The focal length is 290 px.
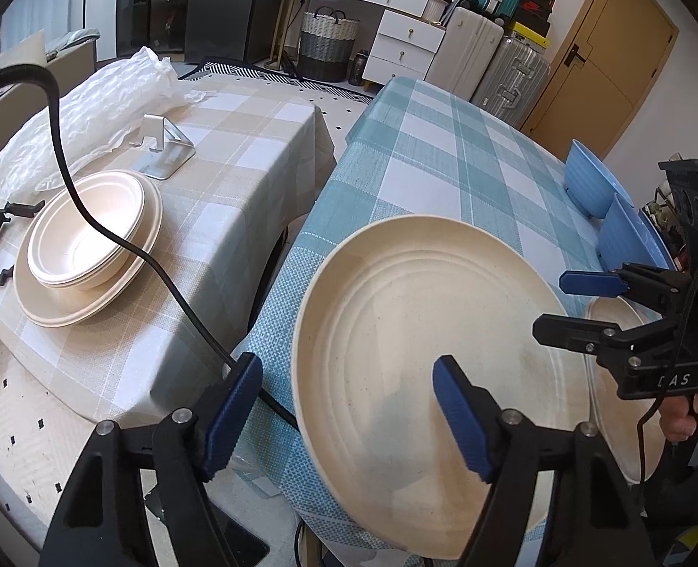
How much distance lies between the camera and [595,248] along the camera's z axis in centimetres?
39.5

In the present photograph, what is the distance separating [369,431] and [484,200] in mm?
310

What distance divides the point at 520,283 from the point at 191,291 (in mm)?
327

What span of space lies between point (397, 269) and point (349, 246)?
0.151ft

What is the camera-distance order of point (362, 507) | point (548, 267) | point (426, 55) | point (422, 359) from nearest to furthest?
point (362, 507), point (422, 359), point (548, 267), point (426, 55)

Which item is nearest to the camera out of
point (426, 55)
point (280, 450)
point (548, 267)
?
point (280, 450)

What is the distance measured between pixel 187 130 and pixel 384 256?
0.477m

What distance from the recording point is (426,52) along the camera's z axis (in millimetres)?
1486

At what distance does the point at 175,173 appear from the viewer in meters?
0.361

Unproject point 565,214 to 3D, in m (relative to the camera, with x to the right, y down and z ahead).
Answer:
(0.402, -0.128, 0.418)

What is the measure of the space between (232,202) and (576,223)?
585 mm

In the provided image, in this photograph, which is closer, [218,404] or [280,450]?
[218,404]

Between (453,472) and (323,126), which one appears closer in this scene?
(453,472)

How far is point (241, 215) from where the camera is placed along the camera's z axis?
0.357m

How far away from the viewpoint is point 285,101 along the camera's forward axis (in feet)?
1.830

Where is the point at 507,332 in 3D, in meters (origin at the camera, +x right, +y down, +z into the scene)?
(0.130, 0.040, 0.210)

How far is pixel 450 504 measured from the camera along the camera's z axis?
127 millimetres

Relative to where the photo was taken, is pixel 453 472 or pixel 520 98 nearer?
pixel 453 472

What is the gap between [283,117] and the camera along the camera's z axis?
20.22 inches

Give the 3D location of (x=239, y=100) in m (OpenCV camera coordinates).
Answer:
(-0.246, -0.409, 0.524)

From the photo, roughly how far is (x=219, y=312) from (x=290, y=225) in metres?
0.341

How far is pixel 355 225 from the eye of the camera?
0.240 metres

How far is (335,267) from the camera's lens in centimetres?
17.1
